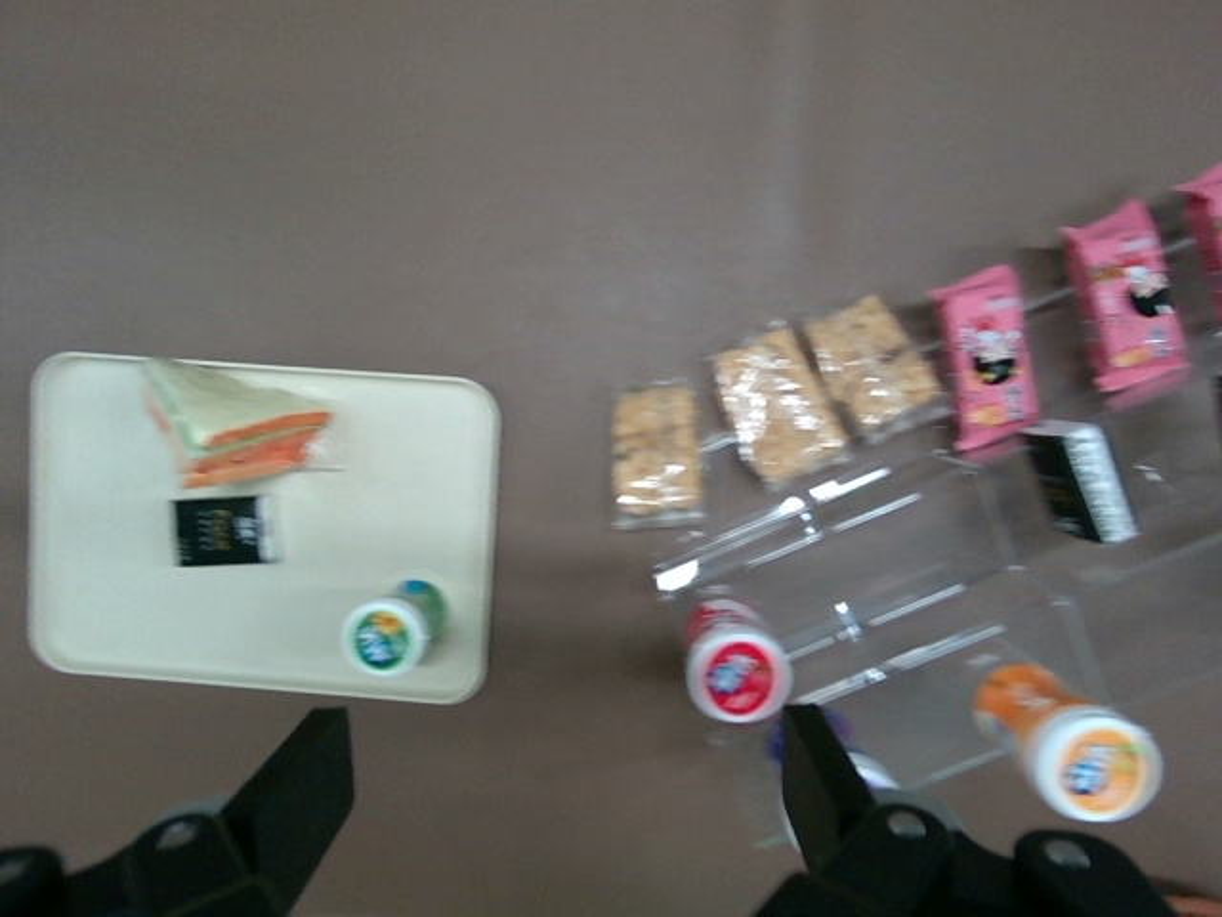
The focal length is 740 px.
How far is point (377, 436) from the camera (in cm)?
59.4
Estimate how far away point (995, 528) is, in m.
0.580
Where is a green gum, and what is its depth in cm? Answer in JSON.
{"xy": [388, 635], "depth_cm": 52.2}
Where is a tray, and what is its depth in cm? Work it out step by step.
Position in the image: (79, 574)
Edge pixels: (28, 512), (493, 544)
Apparent size = √((493 - 28)² + (544 - 512)²) = 466 px
Physical size ≈ 39.2 cm
Depth = focal length × physical size / apparent size = 740 × 39.2 / 466 = 62.2 cm
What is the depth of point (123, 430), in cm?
60.0
